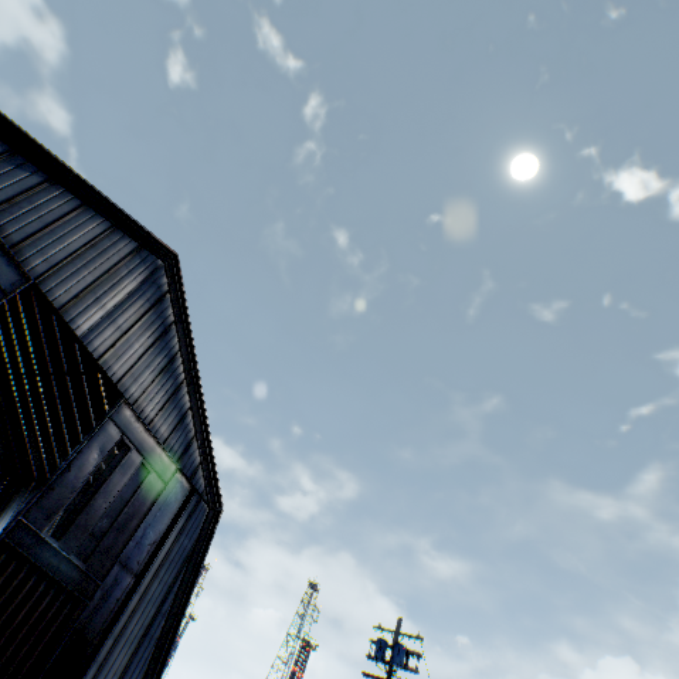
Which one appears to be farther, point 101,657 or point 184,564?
point 184,564

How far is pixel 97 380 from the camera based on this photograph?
25098 mm

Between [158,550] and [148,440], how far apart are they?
16.1 ft

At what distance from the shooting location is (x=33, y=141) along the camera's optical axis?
15.1m

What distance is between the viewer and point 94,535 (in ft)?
55.1

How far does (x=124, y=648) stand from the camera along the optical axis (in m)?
17.8

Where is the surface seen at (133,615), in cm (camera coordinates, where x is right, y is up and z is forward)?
(-868, -1148, 1828)

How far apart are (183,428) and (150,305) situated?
6072mm

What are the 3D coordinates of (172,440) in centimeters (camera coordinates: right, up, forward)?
(-796, -470, 2066)

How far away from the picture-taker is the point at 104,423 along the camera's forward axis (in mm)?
17254

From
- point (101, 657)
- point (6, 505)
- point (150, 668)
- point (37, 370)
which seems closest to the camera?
point (101, 657)

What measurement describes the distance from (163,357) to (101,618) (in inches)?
416

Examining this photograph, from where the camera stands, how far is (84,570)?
1615 cm

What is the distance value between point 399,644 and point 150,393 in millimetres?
15310

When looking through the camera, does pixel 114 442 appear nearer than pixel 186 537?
Yes

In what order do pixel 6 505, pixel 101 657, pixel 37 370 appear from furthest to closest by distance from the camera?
pixel 6 505
pixel 37 370
pixel 101 657

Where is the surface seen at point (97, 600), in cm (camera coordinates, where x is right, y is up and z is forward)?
(-941, -999, 1678)

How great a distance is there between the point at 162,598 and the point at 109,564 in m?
3.86

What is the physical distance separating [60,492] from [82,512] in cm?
129

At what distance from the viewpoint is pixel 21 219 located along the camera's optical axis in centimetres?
1495

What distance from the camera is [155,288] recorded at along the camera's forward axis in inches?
794

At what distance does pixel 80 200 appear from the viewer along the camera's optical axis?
55.7 feet

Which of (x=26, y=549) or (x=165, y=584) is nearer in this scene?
(x=26, y=549)
